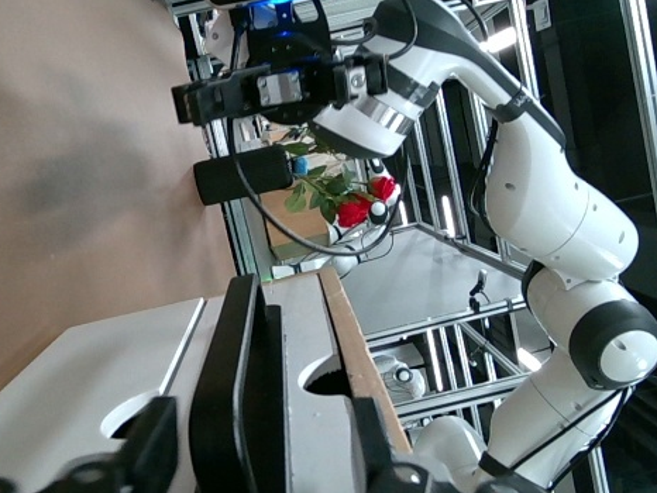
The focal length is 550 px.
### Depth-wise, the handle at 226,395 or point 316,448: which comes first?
handle at 226,395

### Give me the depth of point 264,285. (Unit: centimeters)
37.5

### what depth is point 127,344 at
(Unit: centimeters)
32.9

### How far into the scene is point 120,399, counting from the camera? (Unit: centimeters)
25.3

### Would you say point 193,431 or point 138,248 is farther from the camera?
point 138,248

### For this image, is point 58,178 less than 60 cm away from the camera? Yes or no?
Yes.

